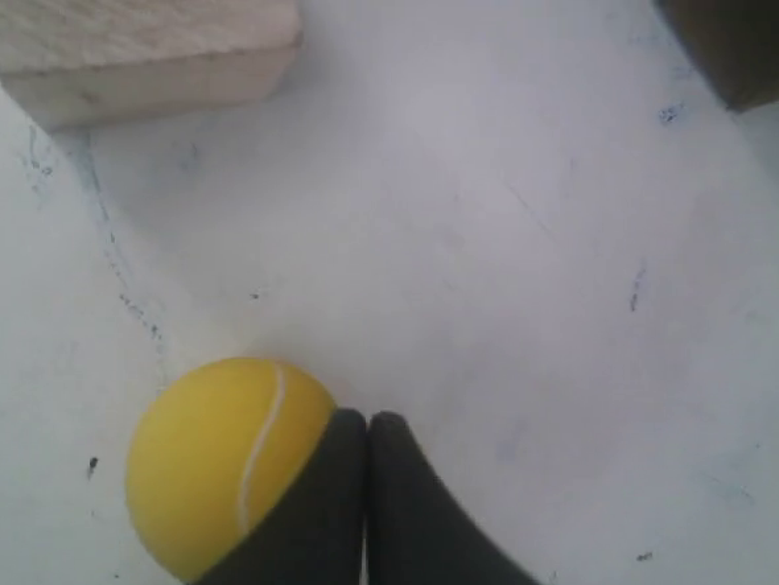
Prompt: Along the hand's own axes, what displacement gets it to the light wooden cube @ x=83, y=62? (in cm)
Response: 5.3 to the left; 6.8 up; 3.1 forward

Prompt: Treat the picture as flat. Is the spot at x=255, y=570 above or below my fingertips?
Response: below

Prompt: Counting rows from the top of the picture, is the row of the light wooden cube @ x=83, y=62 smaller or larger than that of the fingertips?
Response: smaller

